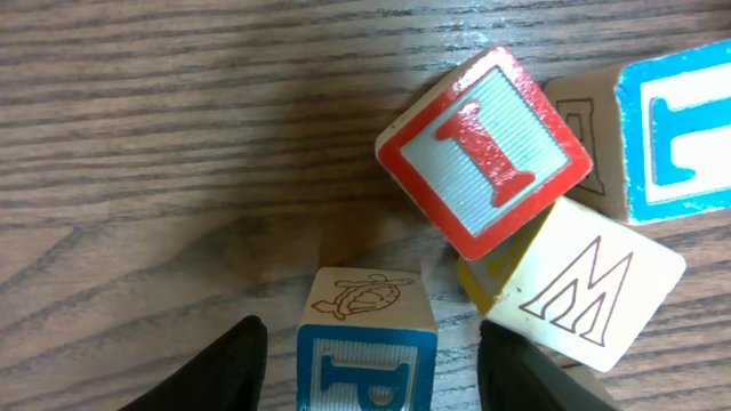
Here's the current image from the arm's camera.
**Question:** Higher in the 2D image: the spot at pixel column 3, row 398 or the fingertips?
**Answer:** the fingertips

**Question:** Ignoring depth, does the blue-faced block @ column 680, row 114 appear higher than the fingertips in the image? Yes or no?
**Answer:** yes

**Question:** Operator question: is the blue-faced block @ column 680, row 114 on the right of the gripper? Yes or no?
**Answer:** yes

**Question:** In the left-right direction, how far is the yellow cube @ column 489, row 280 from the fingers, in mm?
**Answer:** right by 28 millimetres

